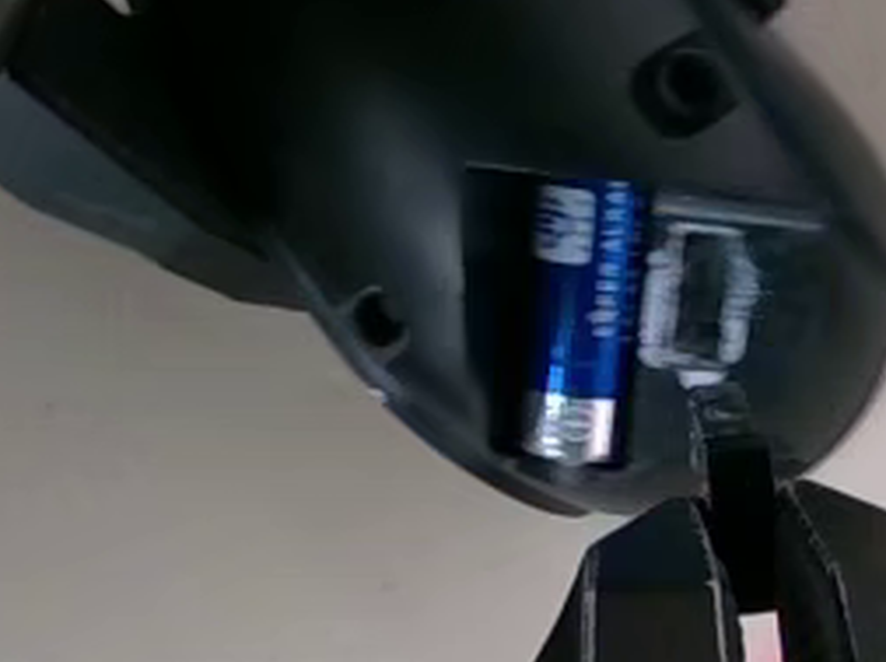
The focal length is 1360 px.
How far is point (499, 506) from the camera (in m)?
0.168
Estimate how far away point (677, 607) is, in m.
0.078
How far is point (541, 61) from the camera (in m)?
0.129
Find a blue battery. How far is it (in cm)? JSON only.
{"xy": [586, 246], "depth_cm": 13.6}
